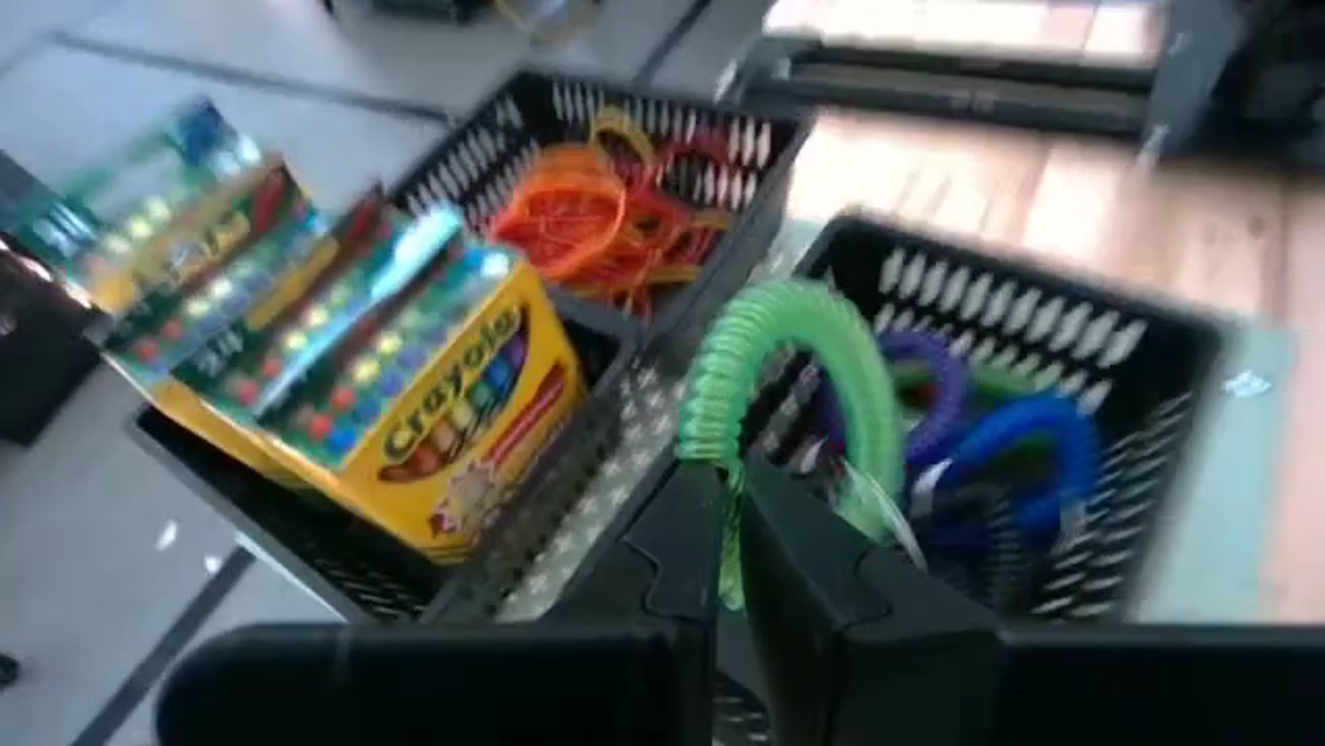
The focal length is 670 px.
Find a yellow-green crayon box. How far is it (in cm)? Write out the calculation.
Location: (417, 438)
Edge pixels: (351, 508), (531, 265)
Size in the image = sqrt((531 - 351)^2 + (508 - 265)^2) = 302 px
Physical size ≈ 7.9 cm
Distance = focal length * physical size / size in the image = 670 * 7.9 / 302 = 17.5 cm
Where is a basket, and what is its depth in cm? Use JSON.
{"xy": [541, 110], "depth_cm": 32.4}
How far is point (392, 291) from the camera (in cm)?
17.2
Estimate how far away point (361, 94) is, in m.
2.549
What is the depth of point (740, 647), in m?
0.198
